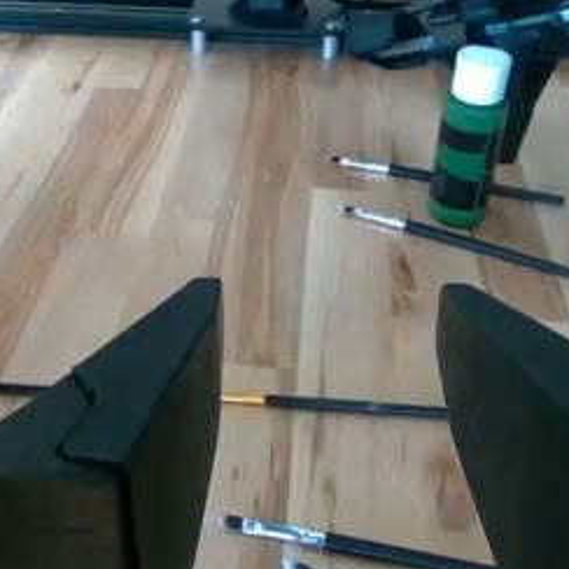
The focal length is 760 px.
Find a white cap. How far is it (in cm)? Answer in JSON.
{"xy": [481, 73], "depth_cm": 37.9}
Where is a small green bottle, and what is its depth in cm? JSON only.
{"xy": [472, 129], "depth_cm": 39.2}
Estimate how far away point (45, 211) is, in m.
0.438
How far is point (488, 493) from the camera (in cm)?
8.7
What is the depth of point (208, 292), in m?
0.101
